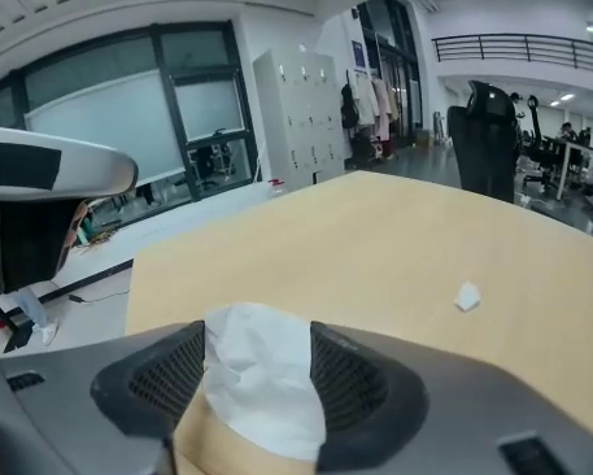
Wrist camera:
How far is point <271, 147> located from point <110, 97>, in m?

Just about 1.89 meters.

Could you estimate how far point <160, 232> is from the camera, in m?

1.71 meters from the camera.

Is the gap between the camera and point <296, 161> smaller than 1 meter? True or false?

false

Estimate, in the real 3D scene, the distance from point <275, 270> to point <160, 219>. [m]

Just about 2.09 meters.

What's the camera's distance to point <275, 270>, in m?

Its depth is about 0.37 meters.

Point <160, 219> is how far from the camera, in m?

I'd say 1.84 meters.

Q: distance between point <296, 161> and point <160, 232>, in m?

1.63 meters or so.

